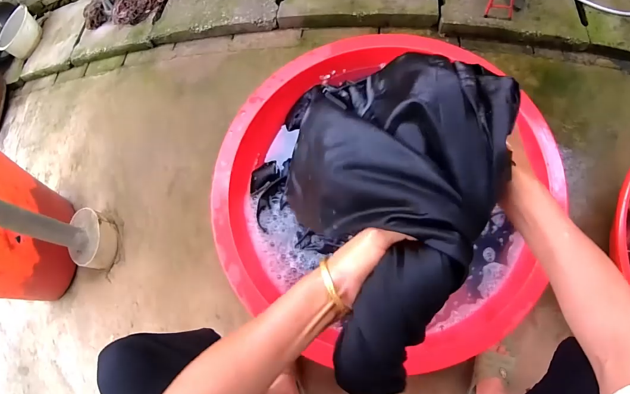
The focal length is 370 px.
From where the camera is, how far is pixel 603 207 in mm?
746

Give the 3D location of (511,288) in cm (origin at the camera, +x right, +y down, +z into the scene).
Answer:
(36.5, 18.2, 61.4)

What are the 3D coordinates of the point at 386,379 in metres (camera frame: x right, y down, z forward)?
(0.064, 0.191, 0.346)

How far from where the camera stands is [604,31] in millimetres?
855

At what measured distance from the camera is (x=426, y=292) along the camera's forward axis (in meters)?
0.289

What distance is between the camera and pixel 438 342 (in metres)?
0.652

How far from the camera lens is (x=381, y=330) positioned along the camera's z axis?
0.297 m

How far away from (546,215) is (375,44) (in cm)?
66.9

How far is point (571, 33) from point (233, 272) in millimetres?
1177

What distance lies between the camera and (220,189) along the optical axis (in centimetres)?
73.1

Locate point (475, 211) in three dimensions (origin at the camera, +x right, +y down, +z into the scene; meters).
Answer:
(0.140, 0.014, 0.301)

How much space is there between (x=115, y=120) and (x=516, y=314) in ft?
4.227

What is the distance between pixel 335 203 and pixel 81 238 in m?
0.846

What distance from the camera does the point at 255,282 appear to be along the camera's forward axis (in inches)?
26.59

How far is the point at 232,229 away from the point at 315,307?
42.1cm

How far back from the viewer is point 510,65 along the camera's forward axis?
92.5 centimetres

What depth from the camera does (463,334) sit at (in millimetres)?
612
